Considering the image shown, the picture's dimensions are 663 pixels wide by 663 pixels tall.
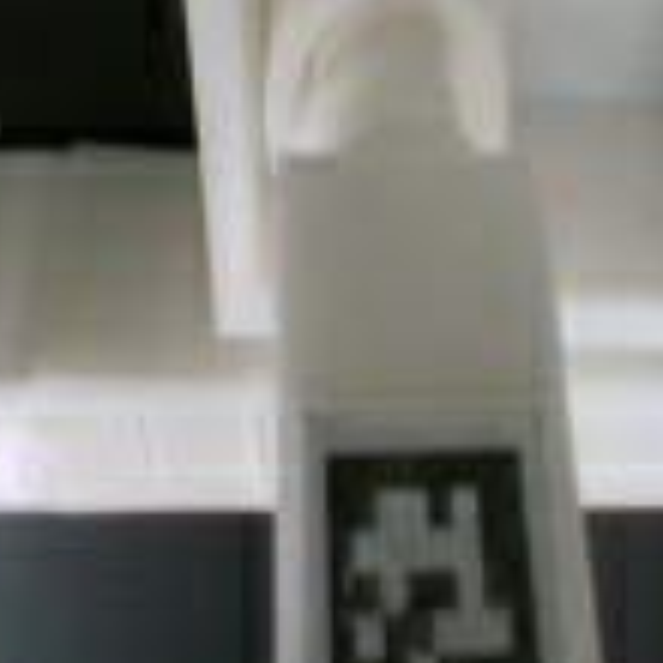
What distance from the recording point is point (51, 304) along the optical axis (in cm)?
16.5

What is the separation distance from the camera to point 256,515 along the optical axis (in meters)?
0.224

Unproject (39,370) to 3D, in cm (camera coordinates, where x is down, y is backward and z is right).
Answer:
(0.4, -16.0, -4.8)

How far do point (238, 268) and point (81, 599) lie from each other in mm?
118

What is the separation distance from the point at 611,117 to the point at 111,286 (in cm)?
8.8

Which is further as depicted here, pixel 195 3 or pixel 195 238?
pixel 195 238

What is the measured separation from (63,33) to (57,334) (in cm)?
2.9

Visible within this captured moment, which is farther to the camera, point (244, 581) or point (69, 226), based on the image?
point (244, 581)

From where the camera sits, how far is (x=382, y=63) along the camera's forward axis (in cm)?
11.4

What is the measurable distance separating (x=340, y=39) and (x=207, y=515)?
0.113 metres

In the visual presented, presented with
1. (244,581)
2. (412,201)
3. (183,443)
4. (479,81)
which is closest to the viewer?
(412,201)

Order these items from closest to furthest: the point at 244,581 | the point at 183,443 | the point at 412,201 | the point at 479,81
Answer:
the point at 412,201, the point at 479,81, the point at 183,443, the point at 244,581

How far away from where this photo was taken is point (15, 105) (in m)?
0.173

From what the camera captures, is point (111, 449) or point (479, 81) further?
point (111, 449)

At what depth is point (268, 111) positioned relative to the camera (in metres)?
0.136

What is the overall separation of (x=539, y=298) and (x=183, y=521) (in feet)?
0.501

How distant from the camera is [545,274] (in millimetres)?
88

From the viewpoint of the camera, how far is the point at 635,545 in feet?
0.735

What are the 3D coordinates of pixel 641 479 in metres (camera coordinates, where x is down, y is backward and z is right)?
(0.014, -0.162, 0.054)

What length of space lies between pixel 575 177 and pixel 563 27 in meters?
0.014

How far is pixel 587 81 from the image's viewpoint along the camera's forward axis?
0.532 feet

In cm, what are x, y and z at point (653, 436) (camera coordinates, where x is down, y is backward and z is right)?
(1.0, -15.8, 5.5)

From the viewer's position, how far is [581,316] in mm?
149
